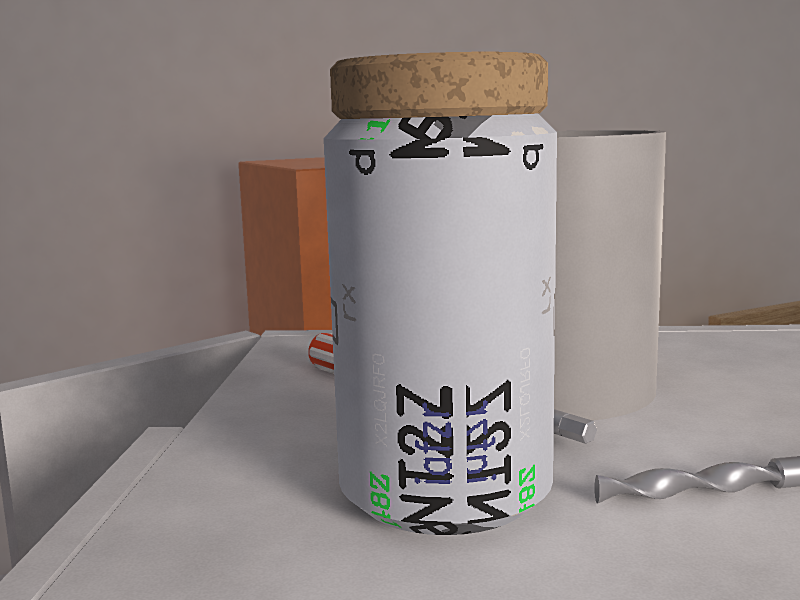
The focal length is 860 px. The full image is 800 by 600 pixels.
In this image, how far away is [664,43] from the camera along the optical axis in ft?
10.499

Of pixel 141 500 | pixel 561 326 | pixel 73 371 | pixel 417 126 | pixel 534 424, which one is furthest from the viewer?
pixel 73 371

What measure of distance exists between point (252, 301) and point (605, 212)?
7.281 ft

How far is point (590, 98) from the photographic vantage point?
317.6 centimetres

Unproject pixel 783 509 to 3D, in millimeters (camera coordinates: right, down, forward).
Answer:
(108, 59, 243)

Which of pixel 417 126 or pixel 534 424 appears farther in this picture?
pixel 534 424

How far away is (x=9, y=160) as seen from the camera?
9.045 feet

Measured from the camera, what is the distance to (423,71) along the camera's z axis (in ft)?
0.670

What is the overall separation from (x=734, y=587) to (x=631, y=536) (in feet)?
0.103

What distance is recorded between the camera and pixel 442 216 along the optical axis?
0.685ft

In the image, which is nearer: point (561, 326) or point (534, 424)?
point (534, 424)

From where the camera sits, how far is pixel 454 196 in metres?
0.208

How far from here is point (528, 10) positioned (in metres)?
3.055

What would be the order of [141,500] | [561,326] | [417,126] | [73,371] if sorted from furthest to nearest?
[73,371], [561,326], [141,500], [417,126]

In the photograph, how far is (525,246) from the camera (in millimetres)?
218

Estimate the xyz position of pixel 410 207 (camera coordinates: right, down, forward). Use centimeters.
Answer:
(0.3, -2.3, 20.9)

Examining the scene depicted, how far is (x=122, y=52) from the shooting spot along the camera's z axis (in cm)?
277.1

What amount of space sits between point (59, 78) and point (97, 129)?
0.626 feet

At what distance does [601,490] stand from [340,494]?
0.253ft

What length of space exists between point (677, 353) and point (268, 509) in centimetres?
22.4

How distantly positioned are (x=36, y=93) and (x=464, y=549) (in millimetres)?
2864

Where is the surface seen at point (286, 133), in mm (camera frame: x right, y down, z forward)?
(-388, -570, 2944)

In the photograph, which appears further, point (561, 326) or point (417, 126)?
point (561, 326)
